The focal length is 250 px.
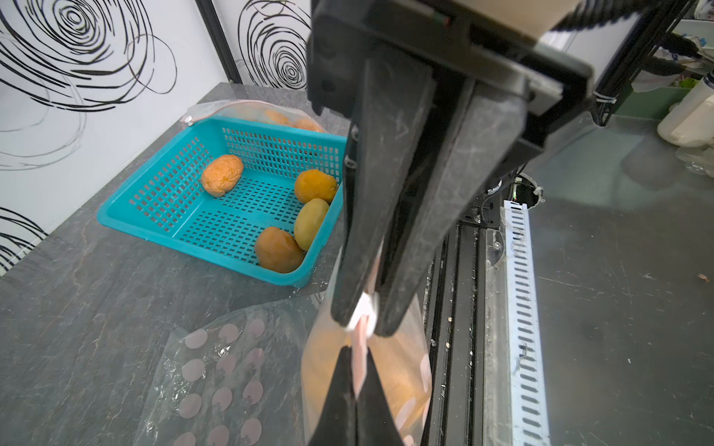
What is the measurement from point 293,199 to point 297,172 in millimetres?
53

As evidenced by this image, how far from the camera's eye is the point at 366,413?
6.5cm

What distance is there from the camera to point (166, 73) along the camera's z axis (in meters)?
0.647

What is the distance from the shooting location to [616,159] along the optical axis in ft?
1.647

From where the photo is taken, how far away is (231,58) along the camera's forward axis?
31.46 inches

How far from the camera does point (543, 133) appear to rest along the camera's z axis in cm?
9.9

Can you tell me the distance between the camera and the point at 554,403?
291mm

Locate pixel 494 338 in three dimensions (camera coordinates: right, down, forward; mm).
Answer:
(188, 143, 335)

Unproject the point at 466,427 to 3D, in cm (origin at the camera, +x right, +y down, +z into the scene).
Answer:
(13.0, 22.2, 29.1)

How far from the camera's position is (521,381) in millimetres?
306

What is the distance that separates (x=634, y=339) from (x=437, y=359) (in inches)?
10.03

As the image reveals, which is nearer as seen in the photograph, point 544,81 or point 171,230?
point 544,81

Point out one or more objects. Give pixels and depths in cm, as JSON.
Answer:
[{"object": "empty bag", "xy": [216, 387], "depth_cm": 32.4}, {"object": "small white slider", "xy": [361, 308], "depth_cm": 8.5}, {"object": "teal basket", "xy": [216, 231], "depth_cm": 46.3}]

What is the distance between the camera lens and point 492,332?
34.0cm

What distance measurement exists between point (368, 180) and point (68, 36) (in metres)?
0.748

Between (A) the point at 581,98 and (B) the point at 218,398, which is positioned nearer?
(A) the point at 581,98

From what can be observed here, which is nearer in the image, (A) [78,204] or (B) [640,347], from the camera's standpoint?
(B) [640,347]

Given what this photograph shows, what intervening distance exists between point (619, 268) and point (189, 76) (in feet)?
3.390
